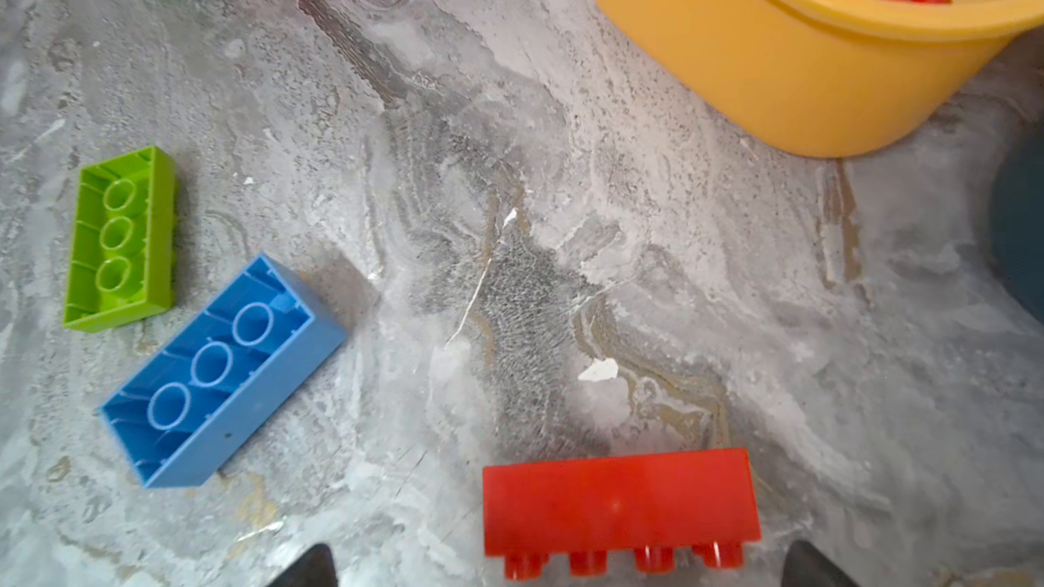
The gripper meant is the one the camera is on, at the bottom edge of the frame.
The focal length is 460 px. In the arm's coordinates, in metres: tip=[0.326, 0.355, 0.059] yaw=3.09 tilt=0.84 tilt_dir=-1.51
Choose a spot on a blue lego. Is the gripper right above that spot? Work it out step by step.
Blue lego: at (226, 372)
Where the gripper would land: (572, 562)
Offset right in the image: about -0.110 m
Offset up in the image: about 0.046 m
Image right, in the arm's axes = (cos(yaw), sin(yaw)) = (cos(3.09), sin(3.09)) = (-0.999, 0.052)
Image up, in the arm's axes = (-sin(yaw), cos(yaw)) = (-0.052, -0.999)
Move = offset right * image right + offset up * image up = -0.110 * (-0.999, 0.052) + 0.046 * (-0.052, -0.999) = (0.107, -0.052) m
New position = tip + move = (0.326, 0.355) + (0.107, -0.052) = (0.433, 0.303) m
Length of the move = sqrt(0.107^2 + (-0.052)^2) = 0.119 m
Lined up (within 0.02 m)? 0.119 >= 0.02, so no
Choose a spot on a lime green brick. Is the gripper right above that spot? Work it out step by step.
Lime green brick: at (120, 264)
Where the gripper would land: (572, 562)
Offset right in the image: about -0.174 m
Offset up in the image: about 0.088 m
Image right, in the arm's axes = (cos(yaw), sin(yaw)) = (cos(3.09), sin(3.09)) = (-0.999, 0.052)
Image up, in the arm's axes = (-sin(yaw), cos(yaw)) = (-0.052, -0.999)
Move = offset right * image right + offset up * image up = -0.174 * (-0.999, 0.052) + 0.088 * (-0.052, -0.999) = (0.169, -0.097) m
New position = tip + move = (0.326, 0.355) + (0.169, -0.097) = (0.495, 0.258) m
Length of the move = sqrt(0.169^2 + (-0.097)^2) = 0.195 m
Lined up (within 0.02 m)? 0.195 >= 0.02, so no
